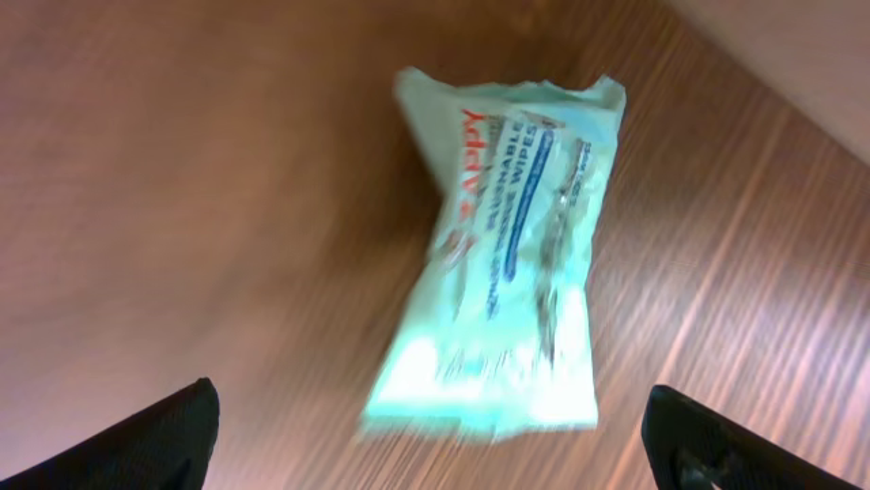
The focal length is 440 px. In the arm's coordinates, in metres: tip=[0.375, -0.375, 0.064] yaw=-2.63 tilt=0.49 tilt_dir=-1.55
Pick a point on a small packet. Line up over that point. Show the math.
Small packet: pixel (484, 379)
Going straight down, the gripper lands at: (398, 358)
Offset right in the picture ≈ 0.026 m
Offset up in the picture ≈ -0.008 m
Picture right, in the arm's axes = (cos(yaw), sin(yaw)) = (cos(-2.63), sin(-2.63)) = (-0.872, -0.490)
Picture up, in the arm's axes = (-sin(yaw), cos(yaw)) = (0.490, -0.872)
Move = offset right × picture right + offset up × picture up = 0.026 × (-0.872, -0.490) + (-0.008) × (0.490, -0.872) = (-0.027, -0.006) m
Target = tip + move = (0.375, -0.375) + (-0.027, -0.006) = (0.348, -0.381) m
Distance to move = √((-0.027)² + (-0.006)²) = 0.028 m
Lined up before moving (within 0.02 m)? 0.028 ≥ 0.02, so no
